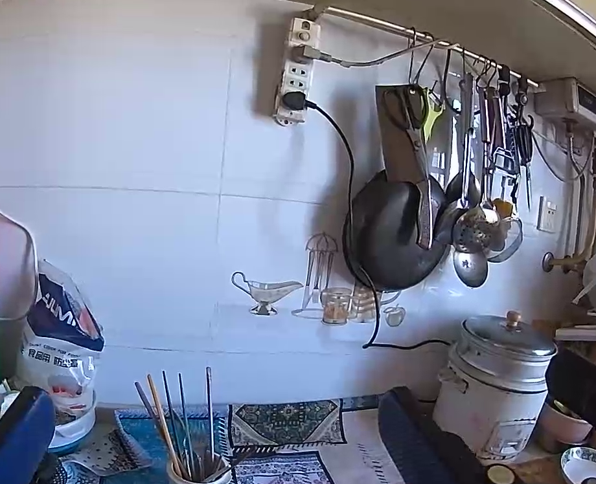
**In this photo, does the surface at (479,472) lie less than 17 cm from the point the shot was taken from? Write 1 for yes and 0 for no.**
1

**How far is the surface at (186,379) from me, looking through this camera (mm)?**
The depth is 715 mm.

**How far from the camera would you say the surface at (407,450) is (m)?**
Looks like 0.096 m.

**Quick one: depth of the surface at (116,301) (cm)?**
Around 65.7 cm.

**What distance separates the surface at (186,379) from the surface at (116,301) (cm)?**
Roughly 20.6 cm.

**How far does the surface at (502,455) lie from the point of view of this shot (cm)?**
The depth is 65.0 cm.

